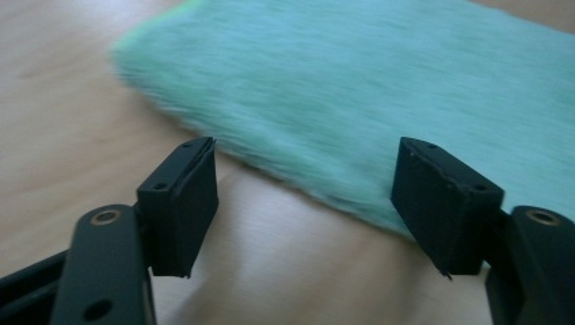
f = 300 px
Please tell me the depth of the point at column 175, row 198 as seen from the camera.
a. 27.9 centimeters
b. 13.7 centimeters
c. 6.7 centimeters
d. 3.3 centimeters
c. 6.7 centimeters
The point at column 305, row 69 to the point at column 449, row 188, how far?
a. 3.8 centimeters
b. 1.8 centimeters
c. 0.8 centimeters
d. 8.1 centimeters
d. 8.1 centimeters
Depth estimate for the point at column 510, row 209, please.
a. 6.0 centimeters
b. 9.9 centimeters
b. 9.9 centimeters
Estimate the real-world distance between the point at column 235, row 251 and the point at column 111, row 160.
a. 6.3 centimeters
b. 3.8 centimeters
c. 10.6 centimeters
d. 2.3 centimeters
a. 6.3 centimeters
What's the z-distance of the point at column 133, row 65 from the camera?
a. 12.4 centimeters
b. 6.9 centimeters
a. 12.4 centimeters
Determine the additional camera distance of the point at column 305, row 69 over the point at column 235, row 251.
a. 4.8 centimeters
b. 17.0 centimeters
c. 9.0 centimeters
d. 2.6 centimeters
d. 2.6 centimeters
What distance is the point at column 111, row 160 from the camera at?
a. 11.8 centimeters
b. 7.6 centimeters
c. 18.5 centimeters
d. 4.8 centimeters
a. 11.8 centimeters
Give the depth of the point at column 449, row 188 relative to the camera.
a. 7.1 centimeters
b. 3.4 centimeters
a. 7.1 centimeters
